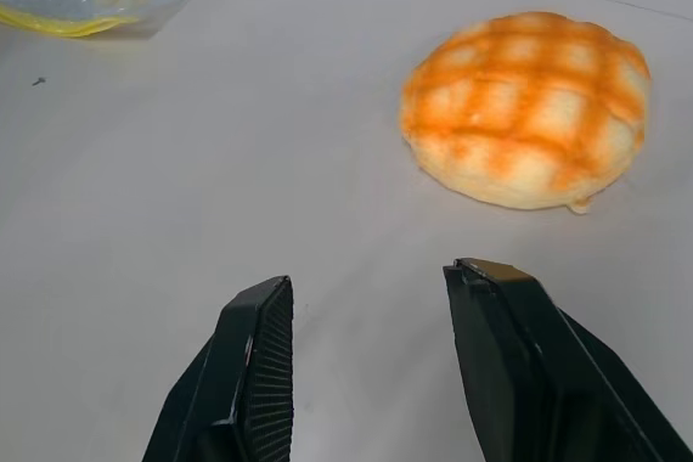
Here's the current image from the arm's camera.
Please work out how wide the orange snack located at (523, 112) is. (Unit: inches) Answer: 3.7 in
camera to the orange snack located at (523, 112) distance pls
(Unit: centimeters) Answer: 17.1 cm
